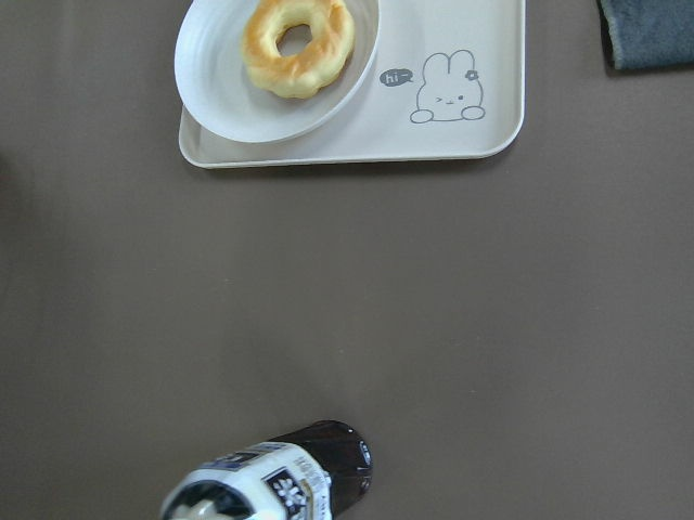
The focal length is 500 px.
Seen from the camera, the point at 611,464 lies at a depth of 32.9 cm.
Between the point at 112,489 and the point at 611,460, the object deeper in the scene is the point at 112,489.
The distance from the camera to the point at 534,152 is 38.3 cm.
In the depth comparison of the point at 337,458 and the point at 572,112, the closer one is the point at 337,458.
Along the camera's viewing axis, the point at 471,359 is 36.8 cm out.
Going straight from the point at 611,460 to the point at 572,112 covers 25.0 cm.
